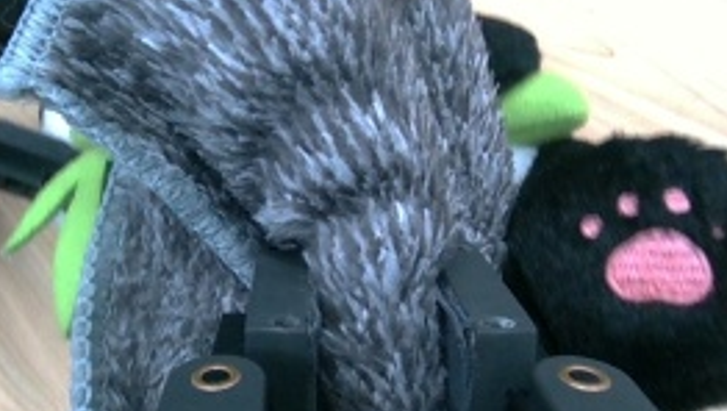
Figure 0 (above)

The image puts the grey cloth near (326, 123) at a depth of 3.4 inches.
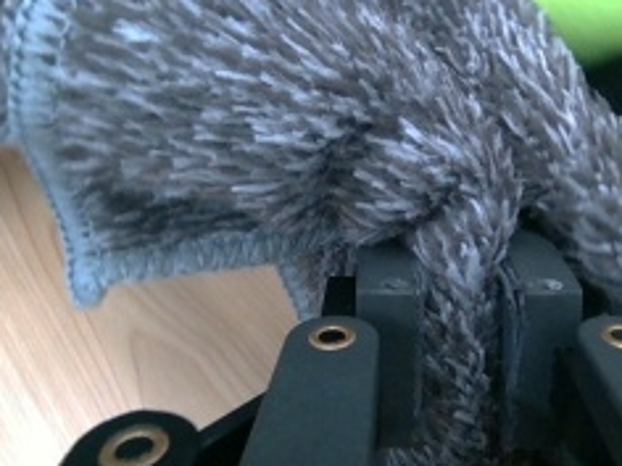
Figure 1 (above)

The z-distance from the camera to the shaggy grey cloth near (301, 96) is 3.3 inches.
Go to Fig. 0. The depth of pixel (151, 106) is 3.3 inches.
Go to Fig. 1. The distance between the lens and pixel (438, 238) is 3.2 inches.
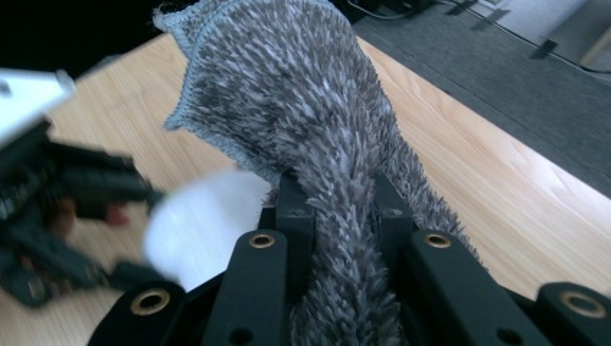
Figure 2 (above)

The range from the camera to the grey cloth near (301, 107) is 3.5 inches.
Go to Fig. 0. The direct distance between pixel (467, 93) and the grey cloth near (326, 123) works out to 1.1 inches.
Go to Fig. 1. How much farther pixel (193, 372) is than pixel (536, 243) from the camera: 4.2 inches.
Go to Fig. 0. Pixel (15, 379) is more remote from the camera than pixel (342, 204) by 5.7 inches.
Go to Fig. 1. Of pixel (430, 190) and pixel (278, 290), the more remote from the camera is pixel (278, 290).
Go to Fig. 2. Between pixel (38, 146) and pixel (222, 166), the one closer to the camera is pixel (38, 146).
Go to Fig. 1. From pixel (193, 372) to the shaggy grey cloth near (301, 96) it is 5.1 inches.
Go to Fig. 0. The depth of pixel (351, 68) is 3.4 inches.
